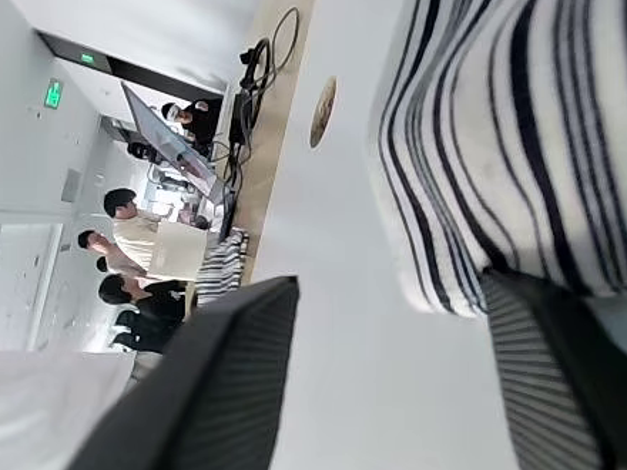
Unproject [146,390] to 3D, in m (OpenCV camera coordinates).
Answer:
(-0.024, 0.023, 0.064)

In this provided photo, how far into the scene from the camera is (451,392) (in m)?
0.115

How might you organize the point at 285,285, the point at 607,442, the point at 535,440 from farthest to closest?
the point at 285,285, the point at 535,440, the point at 607,442

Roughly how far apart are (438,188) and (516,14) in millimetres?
48

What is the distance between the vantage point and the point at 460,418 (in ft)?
0.360

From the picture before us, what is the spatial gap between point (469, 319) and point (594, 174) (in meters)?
0.048

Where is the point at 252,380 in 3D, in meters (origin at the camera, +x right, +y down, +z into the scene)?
(-0.011, 0.026, 0.077)

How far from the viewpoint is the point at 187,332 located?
0.244 feet

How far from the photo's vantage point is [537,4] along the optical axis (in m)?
0.105

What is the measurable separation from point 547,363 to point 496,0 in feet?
0.362

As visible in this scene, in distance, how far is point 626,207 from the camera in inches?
3.07

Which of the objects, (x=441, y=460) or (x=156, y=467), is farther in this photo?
(x=441, y=460)

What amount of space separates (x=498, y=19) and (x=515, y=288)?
0.081 m

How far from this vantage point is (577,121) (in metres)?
0.088

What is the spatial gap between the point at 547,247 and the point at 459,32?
0.275 ft

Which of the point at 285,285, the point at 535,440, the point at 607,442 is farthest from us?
the point at 285,285

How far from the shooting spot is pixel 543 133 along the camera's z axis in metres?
0.094

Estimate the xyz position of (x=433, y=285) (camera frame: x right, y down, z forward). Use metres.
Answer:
(0.037, 0.015, 0.128)

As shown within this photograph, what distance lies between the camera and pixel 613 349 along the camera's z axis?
6.0 cm

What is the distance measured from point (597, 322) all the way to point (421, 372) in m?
0.071

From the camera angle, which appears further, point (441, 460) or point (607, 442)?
point (441, 460)

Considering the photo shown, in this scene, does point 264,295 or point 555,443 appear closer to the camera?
point 555,443

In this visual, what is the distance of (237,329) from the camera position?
0.073 m
